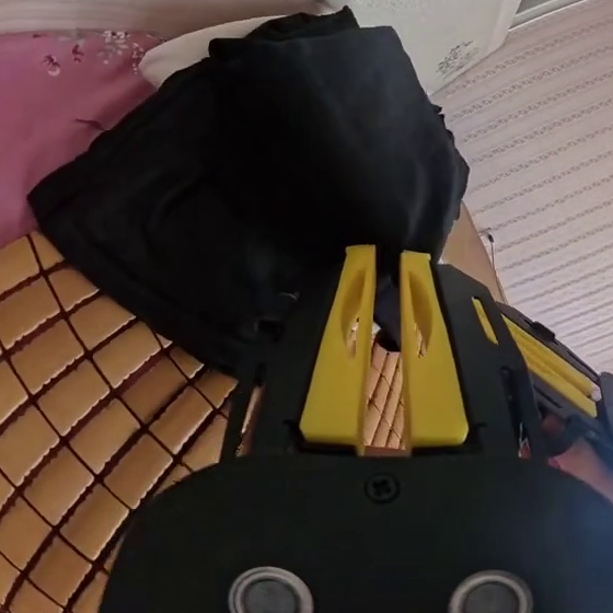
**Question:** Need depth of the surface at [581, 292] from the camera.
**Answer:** Approx. 135.4 cm.

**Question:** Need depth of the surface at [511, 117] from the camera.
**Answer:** Approx. 107.0 cm.

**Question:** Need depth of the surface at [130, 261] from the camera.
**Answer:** Approx. 16.5 cm.

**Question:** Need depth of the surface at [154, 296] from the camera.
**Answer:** Approx. 17.5 cm.

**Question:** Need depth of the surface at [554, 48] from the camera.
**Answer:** Approx. 75.8 cm.

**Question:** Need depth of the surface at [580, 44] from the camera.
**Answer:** Approx. 66.7 cm.

